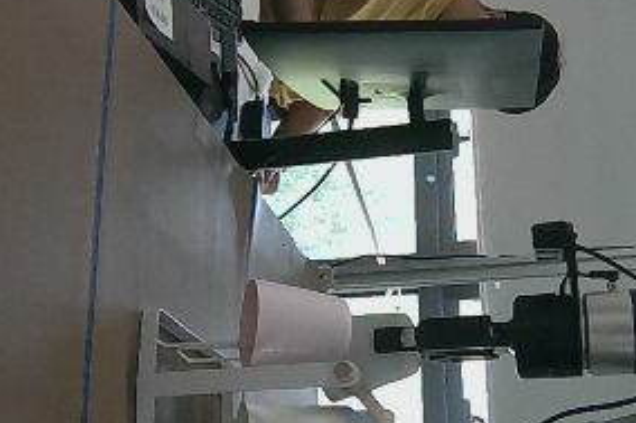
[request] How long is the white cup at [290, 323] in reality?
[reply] Around 3.6 inches, longest side.
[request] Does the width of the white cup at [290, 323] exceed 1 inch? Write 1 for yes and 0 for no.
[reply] 1
